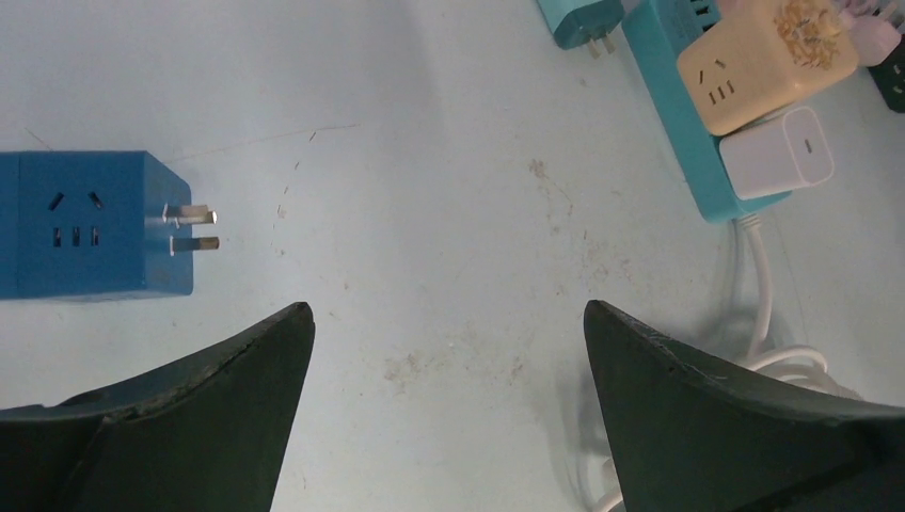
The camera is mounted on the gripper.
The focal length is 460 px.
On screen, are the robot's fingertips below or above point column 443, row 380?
In the camera image, the robot's fingertips are above point column 443, row 380.
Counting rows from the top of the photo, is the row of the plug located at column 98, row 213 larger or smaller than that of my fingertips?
The row number is smaller for the plug located at column 98, row 213.
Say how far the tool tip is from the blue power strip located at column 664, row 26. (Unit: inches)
roughly 10.0 in
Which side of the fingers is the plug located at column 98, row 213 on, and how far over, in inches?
5.5 in left or so.
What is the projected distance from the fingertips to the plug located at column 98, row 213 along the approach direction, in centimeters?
About 4.8 cm along the axis.
